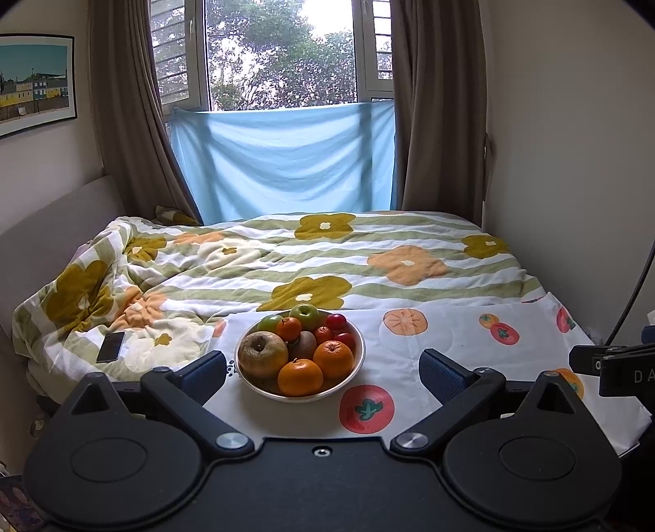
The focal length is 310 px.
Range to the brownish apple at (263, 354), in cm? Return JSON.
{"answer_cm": 39.9}
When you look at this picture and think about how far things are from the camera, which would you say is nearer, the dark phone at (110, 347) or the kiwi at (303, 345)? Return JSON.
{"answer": "kiwi"}
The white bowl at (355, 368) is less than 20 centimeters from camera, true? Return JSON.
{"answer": false}
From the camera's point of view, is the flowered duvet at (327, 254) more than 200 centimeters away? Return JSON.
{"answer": false}
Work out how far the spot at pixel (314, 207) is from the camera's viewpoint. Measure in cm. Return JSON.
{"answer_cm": 174.4}
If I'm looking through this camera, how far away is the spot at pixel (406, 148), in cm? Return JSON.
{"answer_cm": 148.4}
